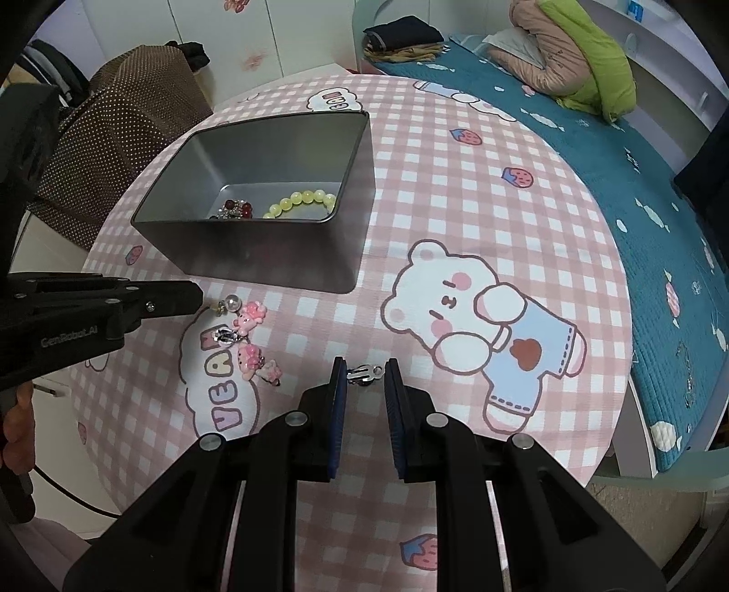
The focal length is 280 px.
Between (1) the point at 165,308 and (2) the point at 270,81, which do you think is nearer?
(1) the point at 165,308

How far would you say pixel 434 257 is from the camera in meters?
0.18

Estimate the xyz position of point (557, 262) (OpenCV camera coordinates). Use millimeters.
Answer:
(138, -24, 166)

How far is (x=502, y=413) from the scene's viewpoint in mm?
132

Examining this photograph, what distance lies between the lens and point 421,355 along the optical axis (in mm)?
151

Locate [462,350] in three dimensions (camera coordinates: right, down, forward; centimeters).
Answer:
(5.6, 3.1, 15.0)

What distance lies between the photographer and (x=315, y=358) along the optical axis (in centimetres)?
15.6

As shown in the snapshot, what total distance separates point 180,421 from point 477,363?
7.48 inches

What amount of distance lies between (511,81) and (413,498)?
4.519 feet

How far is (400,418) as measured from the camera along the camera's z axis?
80mm

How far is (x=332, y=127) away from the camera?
15.8 cm

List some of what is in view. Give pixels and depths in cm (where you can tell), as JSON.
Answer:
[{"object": "small silver ear clip", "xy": [365, 372], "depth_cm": 15.0}, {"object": "teal cover", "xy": [638, 150]}, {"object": "brown dotted chair", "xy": [123, 123]}, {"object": "grey metal tin", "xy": [274, 255], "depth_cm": 14.0}, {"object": "pearl earring", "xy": [230, 303], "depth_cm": 16.5}]

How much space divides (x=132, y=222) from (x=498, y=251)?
0.798ft

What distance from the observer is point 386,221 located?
0.626 feet

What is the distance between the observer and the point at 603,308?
0.15m

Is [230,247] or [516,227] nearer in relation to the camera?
[230,247]

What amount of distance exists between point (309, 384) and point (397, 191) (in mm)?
150

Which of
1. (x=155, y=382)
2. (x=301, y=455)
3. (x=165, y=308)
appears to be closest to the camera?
(x=301, y=455)
